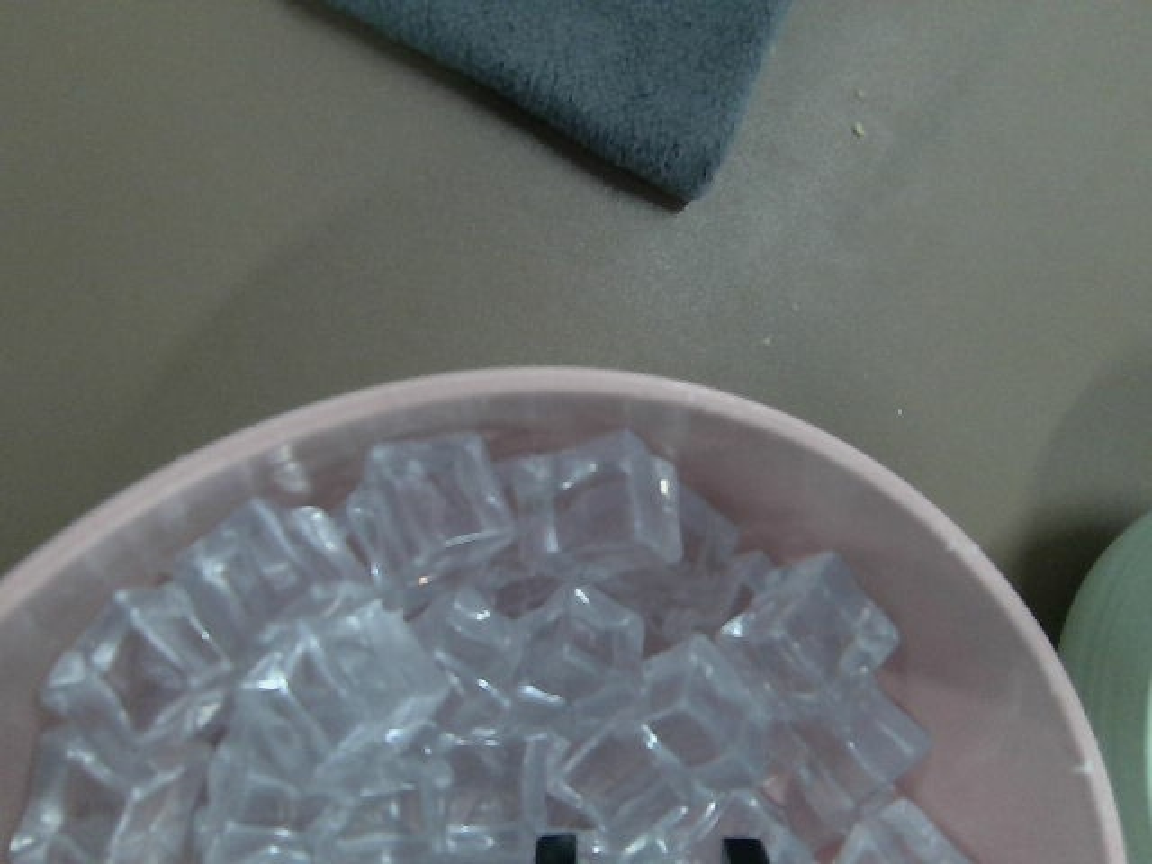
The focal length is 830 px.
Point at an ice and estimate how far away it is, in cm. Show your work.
Position in the image: (602, 531)
Endpoints: (521, 523), (678, 491)
Size in the image = √((678 − 521)² + (523 − 491)²) = 160 px
Actual size ≈ 3.5 cm
Depth = focal length × actual size ÷ size in the image = 830 × 3.5 ÷ 160 = 18.2 cm
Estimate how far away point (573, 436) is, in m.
0.189
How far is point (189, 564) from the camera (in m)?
0.152
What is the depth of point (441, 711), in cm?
16.0
